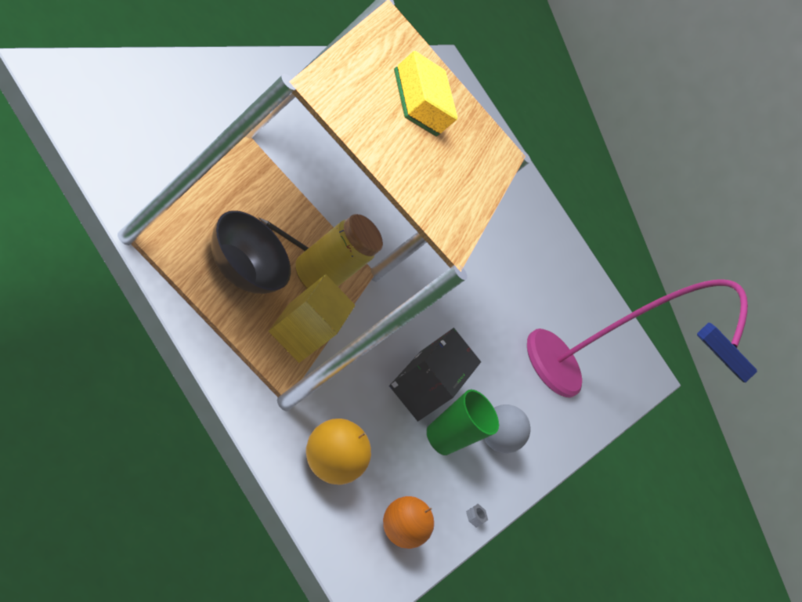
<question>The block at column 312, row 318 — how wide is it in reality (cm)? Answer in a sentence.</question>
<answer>The physical width of the block at column 312, row 318 comes out to 7 cm.</answer>
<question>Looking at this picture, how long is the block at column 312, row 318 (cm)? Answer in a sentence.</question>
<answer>The span of the block at column 312, row 318 along its longest direction is 10 cm.</answer>
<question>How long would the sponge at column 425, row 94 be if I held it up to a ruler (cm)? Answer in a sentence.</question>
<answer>Measured end to end, the sponge at column 425, row 94 is approximately 10 cm.</answer>
